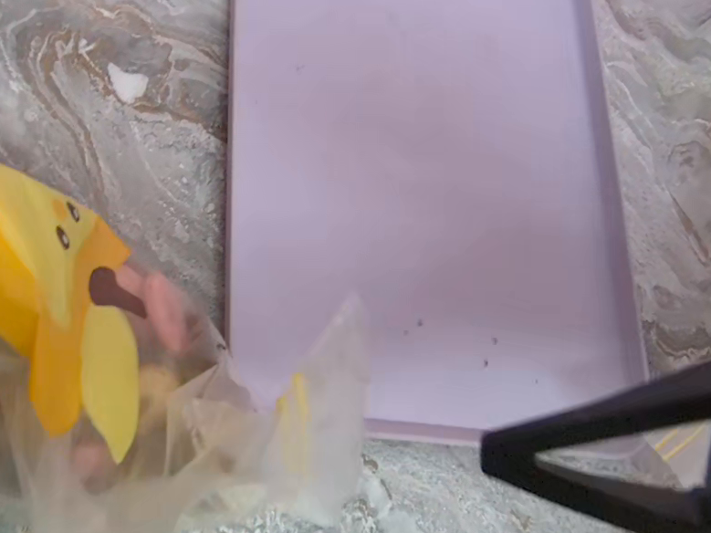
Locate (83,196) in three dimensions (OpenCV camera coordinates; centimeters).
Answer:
(-12.3, -3.1, 26.3)

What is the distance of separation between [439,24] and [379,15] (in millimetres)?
46

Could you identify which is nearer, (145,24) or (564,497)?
(564,497)

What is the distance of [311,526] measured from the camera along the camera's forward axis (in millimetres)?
290

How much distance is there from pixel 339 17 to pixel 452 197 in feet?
0.39

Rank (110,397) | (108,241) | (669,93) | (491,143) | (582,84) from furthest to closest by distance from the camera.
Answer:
1. (669,93)
2. (582,84)
3. (491,143)
4. (108,241)
5. (110,397)

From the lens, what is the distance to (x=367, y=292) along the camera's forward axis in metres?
0.34

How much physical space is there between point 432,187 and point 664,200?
0.676ft

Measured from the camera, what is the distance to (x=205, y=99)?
318mm

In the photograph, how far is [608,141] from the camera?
1.583ft

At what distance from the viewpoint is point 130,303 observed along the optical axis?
0.665ft

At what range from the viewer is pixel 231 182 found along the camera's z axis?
30.1cm

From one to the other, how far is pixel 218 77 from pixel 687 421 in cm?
23.9

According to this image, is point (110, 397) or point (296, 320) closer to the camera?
point (110, 397)

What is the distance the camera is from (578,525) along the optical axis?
0.39 m

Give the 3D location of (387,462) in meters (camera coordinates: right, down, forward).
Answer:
(0.013, 0.092, 0.325)

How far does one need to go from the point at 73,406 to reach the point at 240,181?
0.18 meters

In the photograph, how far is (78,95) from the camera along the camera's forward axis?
0.903ft

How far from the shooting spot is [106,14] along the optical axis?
11.65 inches

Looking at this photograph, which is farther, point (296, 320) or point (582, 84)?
point (582, 84)

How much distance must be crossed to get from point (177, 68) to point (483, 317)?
0.695 ft

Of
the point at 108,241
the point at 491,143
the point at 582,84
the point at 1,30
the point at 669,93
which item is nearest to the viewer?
the point at 108,241

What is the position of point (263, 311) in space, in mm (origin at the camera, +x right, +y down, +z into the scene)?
(-45, 20, 301)
